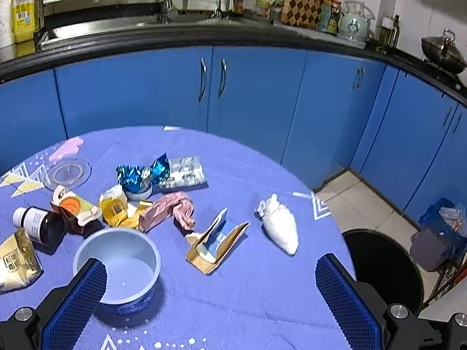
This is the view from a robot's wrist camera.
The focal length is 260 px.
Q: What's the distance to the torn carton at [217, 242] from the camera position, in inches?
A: 12.4 in.
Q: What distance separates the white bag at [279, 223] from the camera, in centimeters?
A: 31.9 cm.
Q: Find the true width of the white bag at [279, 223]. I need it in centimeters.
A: 4.4 cm.
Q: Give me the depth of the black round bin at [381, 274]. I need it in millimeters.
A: 444 mm.
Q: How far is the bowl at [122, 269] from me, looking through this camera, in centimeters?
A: 26.6 cm.
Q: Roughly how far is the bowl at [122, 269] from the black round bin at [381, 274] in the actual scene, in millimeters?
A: 504 mm.
